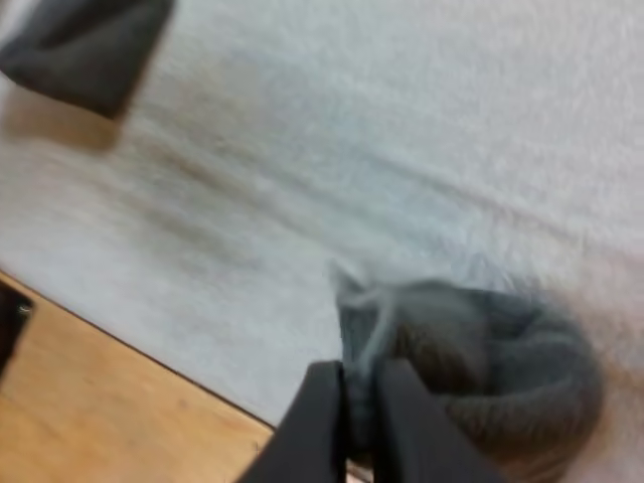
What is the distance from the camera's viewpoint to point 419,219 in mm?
437

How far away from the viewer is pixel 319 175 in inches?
18.54

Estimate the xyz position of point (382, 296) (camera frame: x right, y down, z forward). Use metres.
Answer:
(0.038, 0.032, 0.432)

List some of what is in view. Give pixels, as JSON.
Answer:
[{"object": "rumpled towel", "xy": [483, 366]}]

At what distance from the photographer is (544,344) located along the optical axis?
0.383 meters

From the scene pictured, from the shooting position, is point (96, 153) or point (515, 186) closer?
point (515, 186)

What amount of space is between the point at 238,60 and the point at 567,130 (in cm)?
26.7

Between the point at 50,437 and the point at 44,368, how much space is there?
2.26 inches

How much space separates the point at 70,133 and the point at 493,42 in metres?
0.379

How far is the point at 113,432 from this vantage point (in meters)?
0.491

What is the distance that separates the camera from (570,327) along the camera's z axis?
389mm

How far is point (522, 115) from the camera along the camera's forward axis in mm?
423

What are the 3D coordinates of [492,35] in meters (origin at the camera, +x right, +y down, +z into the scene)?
(0.116, -0.154, 0.440)

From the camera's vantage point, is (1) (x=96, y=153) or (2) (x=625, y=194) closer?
(2) (x=625, y=194)

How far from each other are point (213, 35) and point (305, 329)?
0.875 ft

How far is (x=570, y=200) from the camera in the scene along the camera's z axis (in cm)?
40.3

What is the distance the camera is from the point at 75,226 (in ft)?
1.793
